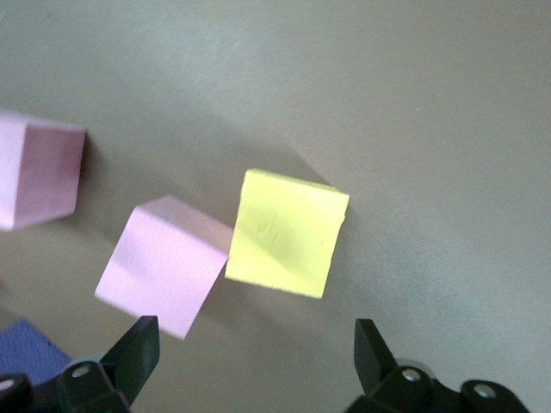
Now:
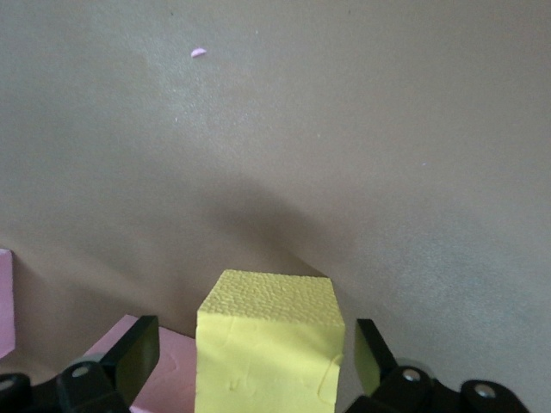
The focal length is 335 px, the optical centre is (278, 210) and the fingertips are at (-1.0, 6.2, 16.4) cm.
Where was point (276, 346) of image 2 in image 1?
[298, 203]
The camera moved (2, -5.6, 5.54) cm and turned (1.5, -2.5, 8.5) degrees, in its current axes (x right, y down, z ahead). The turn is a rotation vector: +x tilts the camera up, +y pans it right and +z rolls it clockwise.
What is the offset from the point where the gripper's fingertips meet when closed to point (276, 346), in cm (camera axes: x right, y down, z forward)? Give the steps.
Match in image 1: (298, 203)
Lens distortion: small
Corrected for the turn = (298, 203) rotated by (-1.5, 2.5, -8.5) degrees = (312, 208)
Parallax in y = 208 - 346 = -138 px
Pixels from centre = 208 - 210 = -2 px
Depth = (focal length · move down - pixels from centre · move ahead) / parallax = (335 · (-5.6) - (-2) · 5.54) / (-138) = (-1876 - (-11.08)) / (-138) = -1864.92 / (-138) = 13.5 cm
Right of the camera = (x - centre x) · depth / focal length = (276 - 278) · 13.5 / 335 = -0.1 cm
Down from the camera = (y - centre y) · depth / focal length = (346 - 210) · 13.5 / 335 = 5.5 cm
Offset = (right, down, depth) - fingertips = (-0.1, 5.5, 13.5) - (-1.0, 6.2, 16.4) = (0.9, -0.7, -2.9) cm
Between the fingers? maybe
